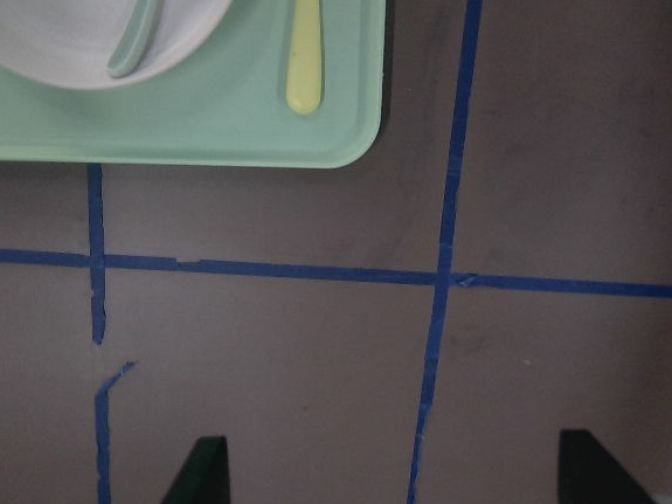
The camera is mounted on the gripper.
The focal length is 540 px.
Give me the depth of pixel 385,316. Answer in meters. 0.393 meters
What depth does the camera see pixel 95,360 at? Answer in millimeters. 398 millimeters
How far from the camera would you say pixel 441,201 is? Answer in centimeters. 37.3 centimeters
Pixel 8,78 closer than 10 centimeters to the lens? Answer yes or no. no
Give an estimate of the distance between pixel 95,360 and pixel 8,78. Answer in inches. 7.8 inches
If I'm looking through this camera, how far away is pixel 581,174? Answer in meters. 0.369 meters
